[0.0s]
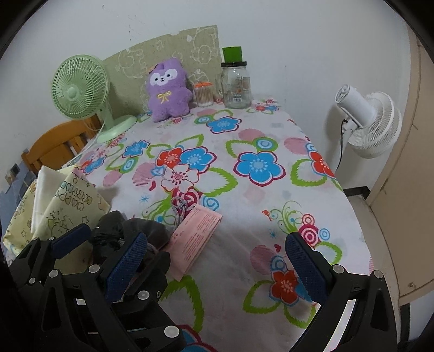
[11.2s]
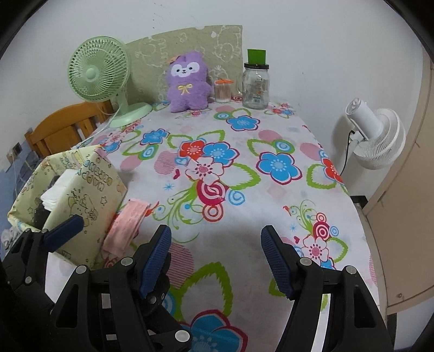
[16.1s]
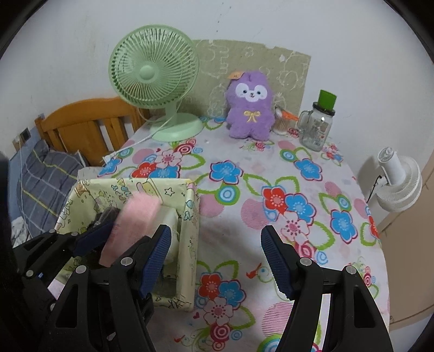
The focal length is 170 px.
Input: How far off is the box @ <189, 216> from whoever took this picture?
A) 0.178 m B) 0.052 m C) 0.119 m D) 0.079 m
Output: A
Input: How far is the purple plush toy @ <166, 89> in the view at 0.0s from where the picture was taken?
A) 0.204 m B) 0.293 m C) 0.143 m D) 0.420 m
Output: D
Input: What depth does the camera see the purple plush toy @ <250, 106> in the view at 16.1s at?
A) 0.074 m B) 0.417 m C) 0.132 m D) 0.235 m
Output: B
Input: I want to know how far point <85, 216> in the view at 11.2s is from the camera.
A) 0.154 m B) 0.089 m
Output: A
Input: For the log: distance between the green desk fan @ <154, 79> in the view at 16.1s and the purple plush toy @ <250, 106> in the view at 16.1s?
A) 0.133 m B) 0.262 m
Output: B
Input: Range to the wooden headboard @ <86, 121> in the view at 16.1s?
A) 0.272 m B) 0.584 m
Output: B
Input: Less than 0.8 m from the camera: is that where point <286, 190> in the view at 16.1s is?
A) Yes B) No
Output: A
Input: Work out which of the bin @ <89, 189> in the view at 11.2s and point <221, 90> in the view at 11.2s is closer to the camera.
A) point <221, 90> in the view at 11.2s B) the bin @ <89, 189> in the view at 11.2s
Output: B
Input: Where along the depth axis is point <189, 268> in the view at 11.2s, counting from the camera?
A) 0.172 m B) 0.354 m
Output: A
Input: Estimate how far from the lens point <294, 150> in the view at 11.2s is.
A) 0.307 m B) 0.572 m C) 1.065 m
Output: A
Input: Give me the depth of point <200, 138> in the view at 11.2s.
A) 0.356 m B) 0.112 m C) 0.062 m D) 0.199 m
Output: A
